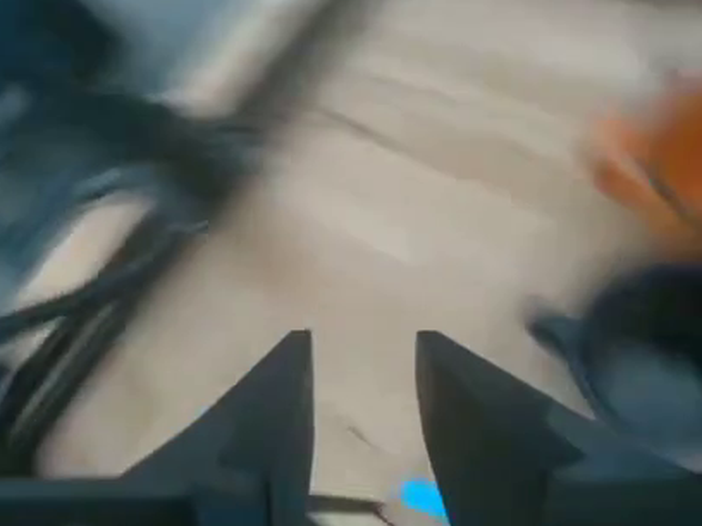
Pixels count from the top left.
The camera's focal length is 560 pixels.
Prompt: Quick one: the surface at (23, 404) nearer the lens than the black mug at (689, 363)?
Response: Nope

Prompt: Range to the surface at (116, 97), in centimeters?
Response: Somewhere near 49.1 centimeters.

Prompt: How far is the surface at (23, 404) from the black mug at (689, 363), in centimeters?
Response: They're about 61.9 centimeters apart.

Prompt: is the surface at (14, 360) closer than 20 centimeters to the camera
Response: Nope

